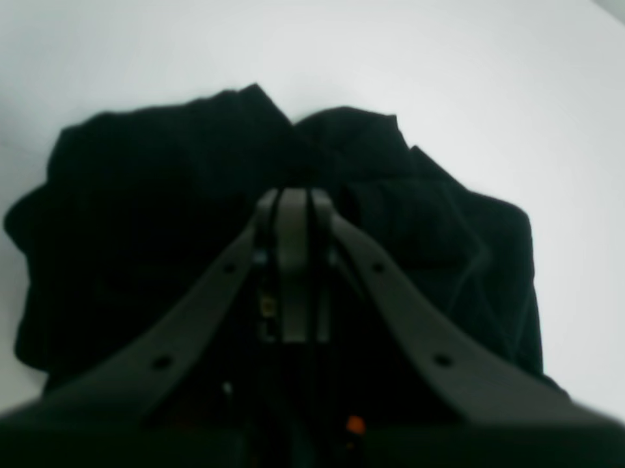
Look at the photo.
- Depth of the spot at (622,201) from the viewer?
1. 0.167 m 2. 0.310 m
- 2
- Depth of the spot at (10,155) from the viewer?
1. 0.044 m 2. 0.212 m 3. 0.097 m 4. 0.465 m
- 2
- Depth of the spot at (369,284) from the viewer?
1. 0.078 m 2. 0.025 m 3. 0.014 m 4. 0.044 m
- 1
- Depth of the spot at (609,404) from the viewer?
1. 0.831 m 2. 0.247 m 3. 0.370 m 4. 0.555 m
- 2
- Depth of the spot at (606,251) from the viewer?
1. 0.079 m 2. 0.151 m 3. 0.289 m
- 3
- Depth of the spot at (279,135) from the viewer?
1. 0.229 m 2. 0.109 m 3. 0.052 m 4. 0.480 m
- 1
